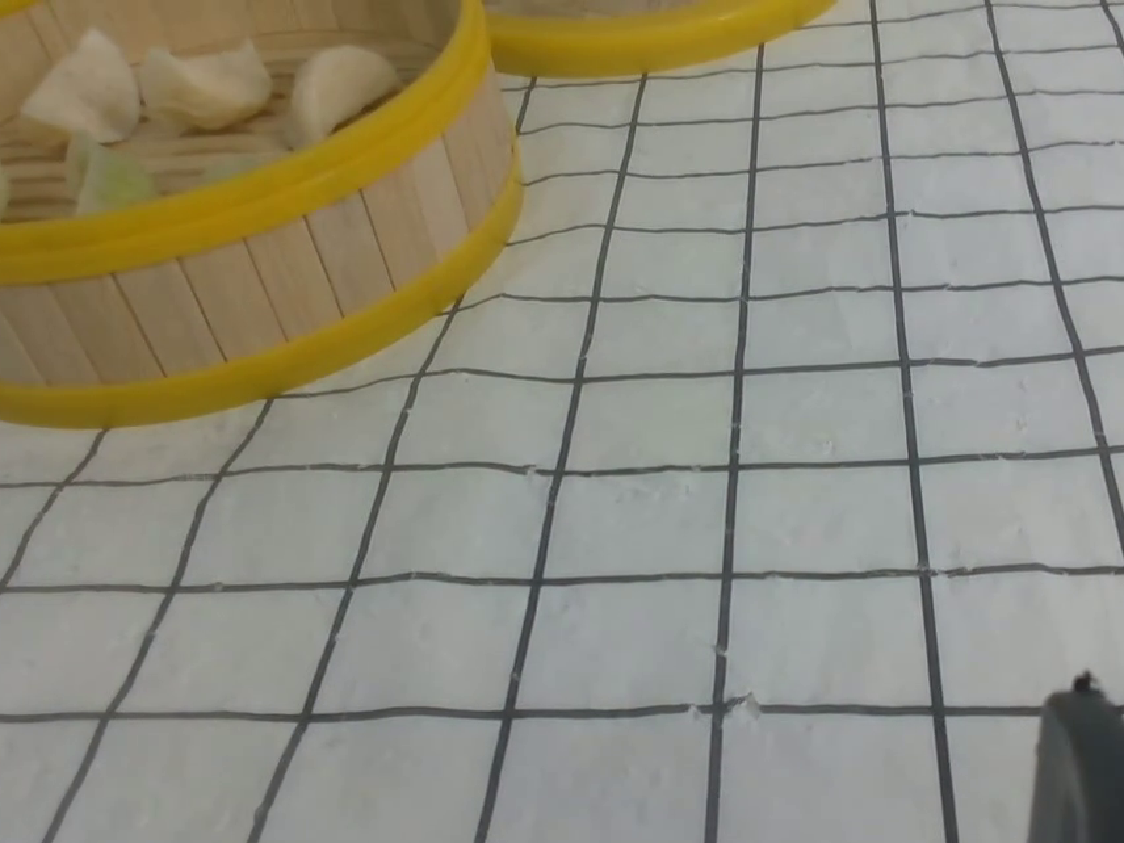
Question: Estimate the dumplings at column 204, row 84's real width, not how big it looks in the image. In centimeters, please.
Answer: It measures about 2.7 cm.

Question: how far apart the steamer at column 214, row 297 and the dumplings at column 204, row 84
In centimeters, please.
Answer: It's about 13.2 cm.

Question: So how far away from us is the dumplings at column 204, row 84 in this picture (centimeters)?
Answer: Roughly 44.0 cm from the viewpoint.

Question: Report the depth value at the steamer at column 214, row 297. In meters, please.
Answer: Estimated at 0.353 m.

